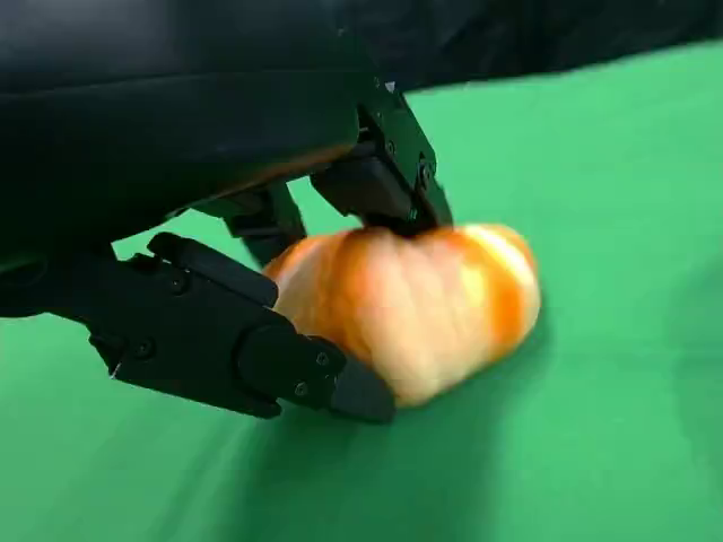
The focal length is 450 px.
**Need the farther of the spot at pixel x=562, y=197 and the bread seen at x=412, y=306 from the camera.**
The spot at pixel x=562, y=197.

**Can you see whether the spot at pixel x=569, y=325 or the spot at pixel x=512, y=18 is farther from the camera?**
The spot at pixel x=512, y=18.

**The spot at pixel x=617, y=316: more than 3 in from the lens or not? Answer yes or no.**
Yes.

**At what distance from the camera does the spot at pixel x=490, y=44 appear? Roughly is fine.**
Around 25 in.

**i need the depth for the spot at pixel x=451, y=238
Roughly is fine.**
Around 6 in.

